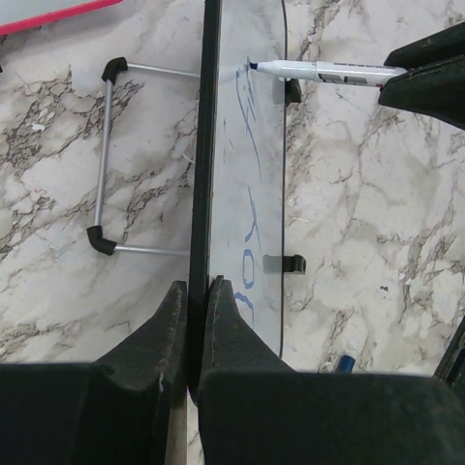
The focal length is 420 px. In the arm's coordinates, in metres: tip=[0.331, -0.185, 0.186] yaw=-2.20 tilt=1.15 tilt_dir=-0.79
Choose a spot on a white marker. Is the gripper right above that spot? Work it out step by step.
White marker: pixel (336, 73)
Spot straight below the gripper: (132, 317)
Error right in the image ≈ 0.074 m
Error up in the image ≈ 0.113 m
Image right, in the arm's axes = (cos(yaw), sin(yaw)) = (cos(-2.20), sin(-2.20)) = (-0.589, -0.808)
Image up, in the arm's axes = (-sin(yaw), cos(yaw)) = (0.808, -0.589)
Move = error right × image right + error up × image up = 0.074 × (-0.589, -0.808) + 0.113 × (0.808, -0.589) = (0.048, -0.126) m
Goal = tip + move = (0.331, -0.185) + (0.048, -0.126) = (0.379, -0.311) m
Distance to move = √(0.048² + (-0.126)²) = 0.135 m
Lined up (within 0.02 m)? 0.135 ≥ 0.02, so no
